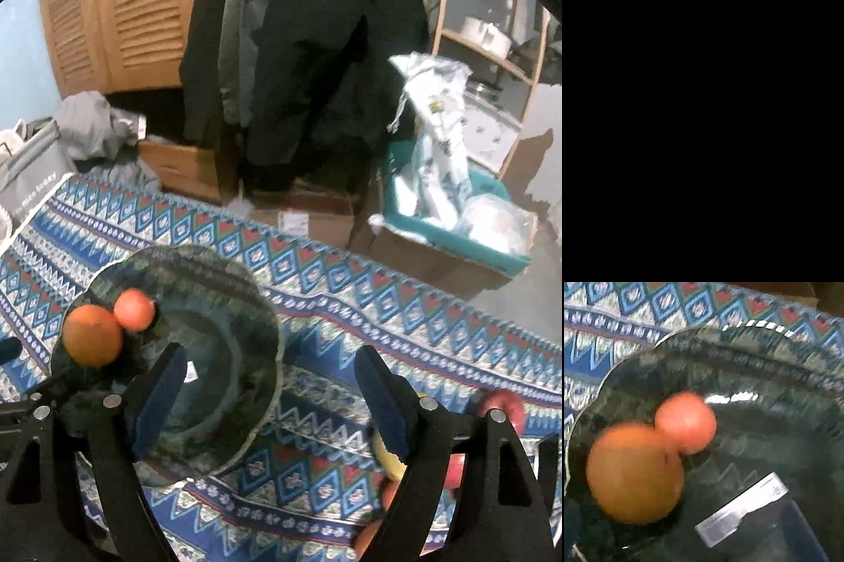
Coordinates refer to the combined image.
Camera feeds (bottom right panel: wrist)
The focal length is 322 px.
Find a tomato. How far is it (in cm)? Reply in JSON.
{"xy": [686, 423], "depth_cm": 22.5}
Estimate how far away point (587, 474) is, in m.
0.195
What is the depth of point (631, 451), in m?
0.191
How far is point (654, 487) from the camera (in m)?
0.191
